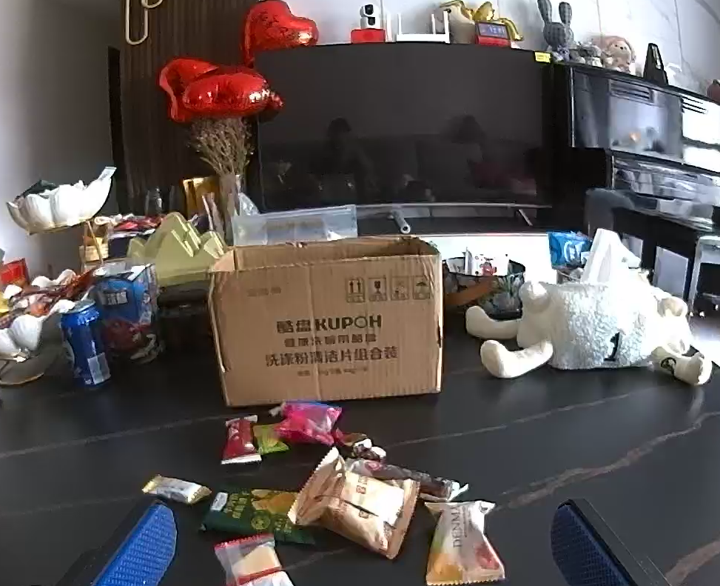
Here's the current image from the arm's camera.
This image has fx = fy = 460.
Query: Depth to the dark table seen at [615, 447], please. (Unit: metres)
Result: 0.369
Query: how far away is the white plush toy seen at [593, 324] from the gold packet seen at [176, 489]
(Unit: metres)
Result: 0.484
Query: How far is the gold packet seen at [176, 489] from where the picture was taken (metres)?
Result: 0.332
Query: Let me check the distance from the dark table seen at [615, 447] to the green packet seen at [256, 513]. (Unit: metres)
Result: 0.331
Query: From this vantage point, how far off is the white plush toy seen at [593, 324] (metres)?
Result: 0.500
